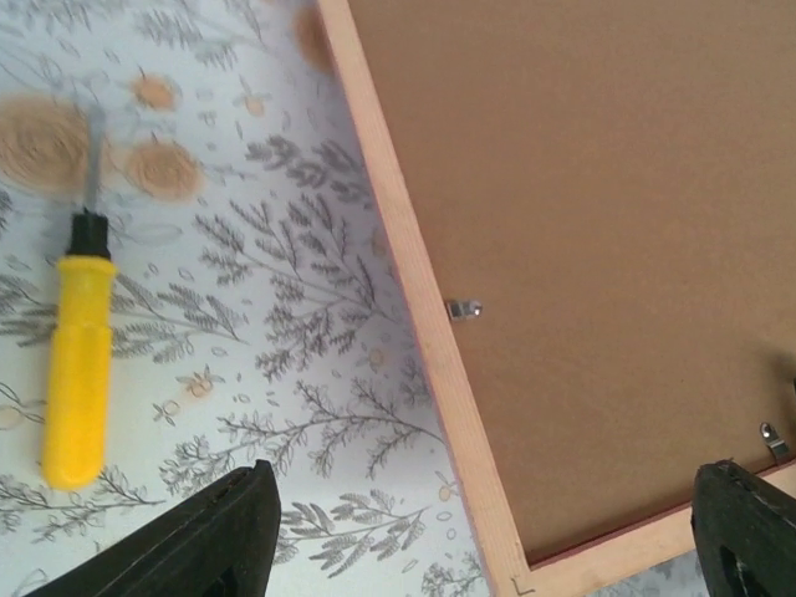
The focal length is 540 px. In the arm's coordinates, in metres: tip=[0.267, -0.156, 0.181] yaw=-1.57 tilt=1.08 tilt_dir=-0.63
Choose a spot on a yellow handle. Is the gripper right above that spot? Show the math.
Yellow handle: at (81, 351)
Spot straight below the gripper: (153, 495)
Gap right in the image ≈ -0.038 m
Gap up in the image ≈ 0.048 m
Image right, in the arm's axes = (cos(yaw), sin(yaw)) = (cos(-1.57), sin(-1.57)) = (0.001, -1.000)
Image up, in the arm's axes = (-sin(yaw), cos(yaw)) = (1.000, 0.001)
Move = gap right × image right + gap up × image up = -0.038 × (0.001, -1.000) + 0.048 × (1.000, 0.001) = (0.048, 0.038) m
Goal = tip + move = (0.267, -0.156) + (0.048, 0.038) = (0.315, -0.118) m
Length of the move = √(0.048² + 0.038²) = 0.061 m
Lined up (within 0.02 m)? 0.061 ≥ 0.02, so no
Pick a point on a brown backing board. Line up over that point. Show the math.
Brown backing board: at (667, 173)
Spot straight below the gripper: (153, 495)
Gap right in the image ≈ 0.168 m
Gap up in the image ≈ 0.156 m
Image right, in the arm's axes = (cos(yaw), sin(yaw)) = (cos(-1.57), sin(-1.57)) = (0.001, -1.000)
Image up, in the arm's axes = (-sin(yaw), cos(yaw)) = (1.000, 0.001)
Move = gap right × image right + gap up × image up = 0.168 × (0.001, -1.000) + 0.156 × (1.000, 0.001) = (0.156, -0.168) m
Goal = tip + move = (0.267, -0.156) + (0.156, -0.168) = (0.423, -0.324) m
Length of the move = √(0.156² + (-0.168)²) = 0.229 m
Lined up already (within 0.02 m)? 0.229 ≥ 0.02, so no
